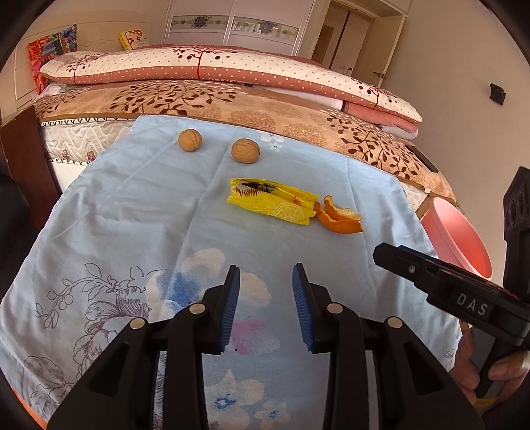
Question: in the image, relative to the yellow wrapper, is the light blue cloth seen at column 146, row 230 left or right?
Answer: Left.

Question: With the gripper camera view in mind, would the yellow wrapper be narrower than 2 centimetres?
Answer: No.

